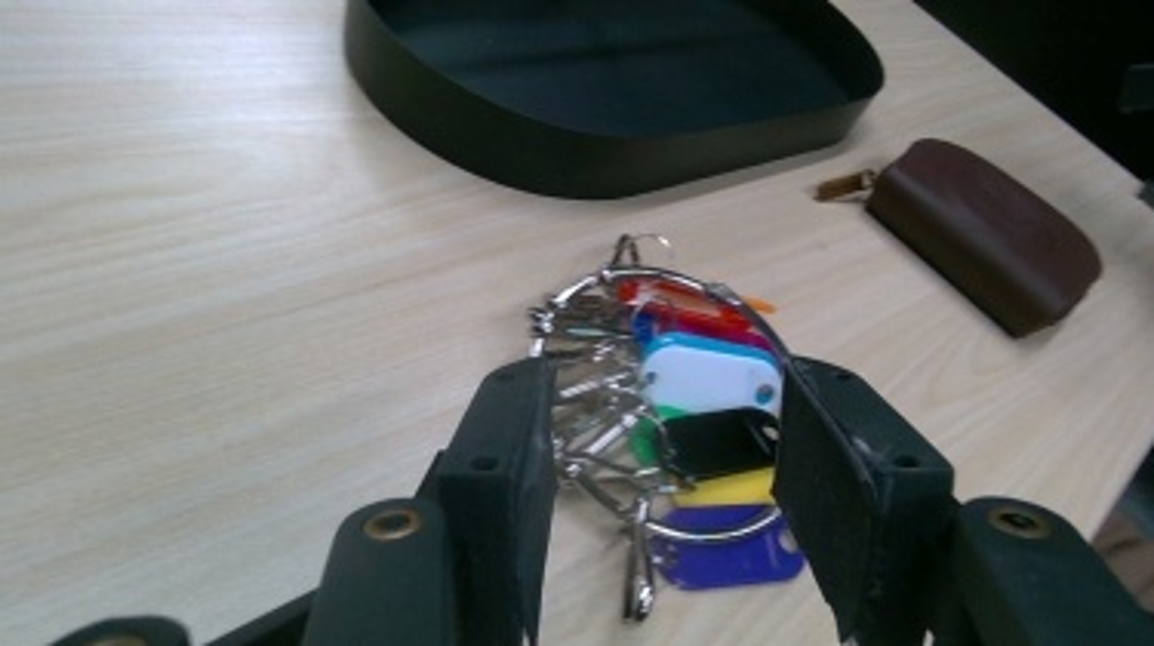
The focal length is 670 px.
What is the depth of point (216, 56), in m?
0.225
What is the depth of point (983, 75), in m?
0.516
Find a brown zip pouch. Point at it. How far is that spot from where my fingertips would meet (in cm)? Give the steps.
Where the fingertips would meet: at (660, 413), depth ≈ 11.4 cm
Brown zip pouch: at (1004, 247), depth ≈ 29.3 cm
Forward = object depth - fingertip depth = 29.3 - 11.4 = 17.9 cm
Right of the fingertips ≈ 16.7 cm
Down from the fingertips ≈ -6.1 cm
Total distance = √(forward² + right² + down²) = √(17.9² + 16.7² + (-6.1)²) = 25.2 cm
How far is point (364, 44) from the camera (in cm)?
22.7
